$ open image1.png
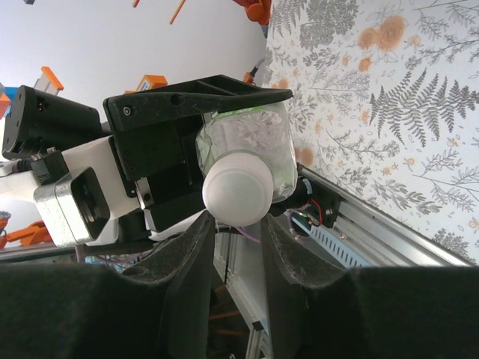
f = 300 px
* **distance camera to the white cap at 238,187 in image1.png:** 12.9 cm
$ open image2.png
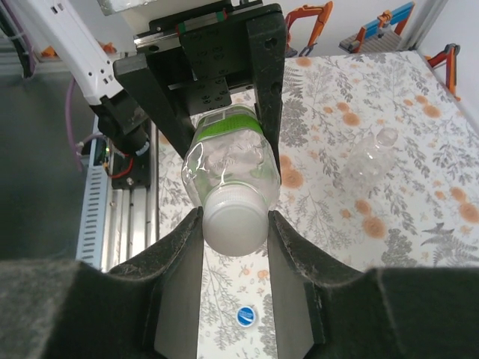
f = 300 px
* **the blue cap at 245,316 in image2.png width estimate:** 3.0 cm
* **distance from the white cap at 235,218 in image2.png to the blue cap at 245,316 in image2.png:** 34.9 cm
